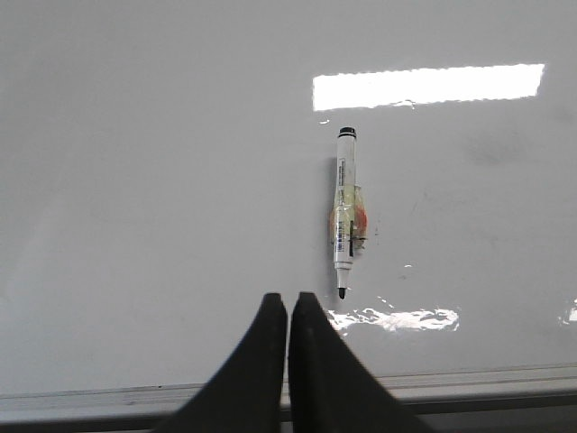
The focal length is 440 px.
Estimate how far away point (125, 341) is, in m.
0.326
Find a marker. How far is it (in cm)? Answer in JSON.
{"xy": [343, 209], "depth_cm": 34.4}
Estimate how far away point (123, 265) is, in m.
0.345
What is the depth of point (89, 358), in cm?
32.1
